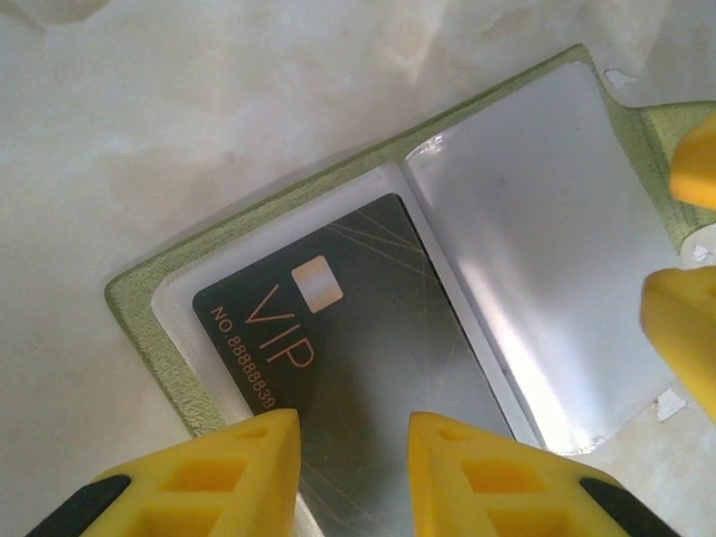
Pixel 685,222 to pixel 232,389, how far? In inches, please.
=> Around 6.3 inches
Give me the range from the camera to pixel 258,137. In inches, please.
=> Around 4.2 inches
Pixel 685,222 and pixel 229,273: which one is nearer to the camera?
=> Pixel 229,273
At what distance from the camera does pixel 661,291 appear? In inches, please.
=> Around 2.7 inches
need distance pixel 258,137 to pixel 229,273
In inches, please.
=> Around 1.4 inches
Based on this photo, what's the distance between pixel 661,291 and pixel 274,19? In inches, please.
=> Around 4.0 inches
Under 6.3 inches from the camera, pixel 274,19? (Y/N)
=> Y
